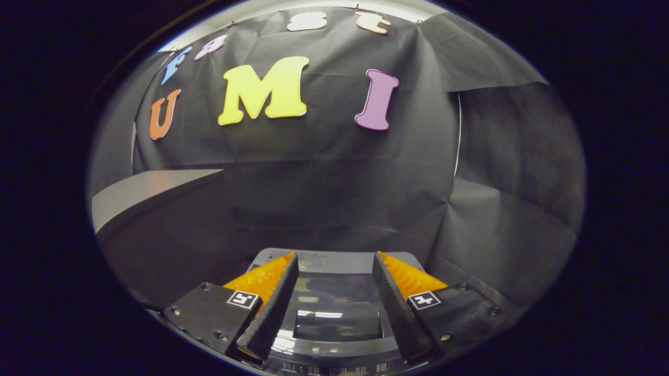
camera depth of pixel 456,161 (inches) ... 21
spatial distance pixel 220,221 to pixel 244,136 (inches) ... 17
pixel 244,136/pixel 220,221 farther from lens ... pixel 244,136
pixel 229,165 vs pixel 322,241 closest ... pixel 229,165
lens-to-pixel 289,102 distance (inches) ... 20
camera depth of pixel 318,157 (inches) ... 24
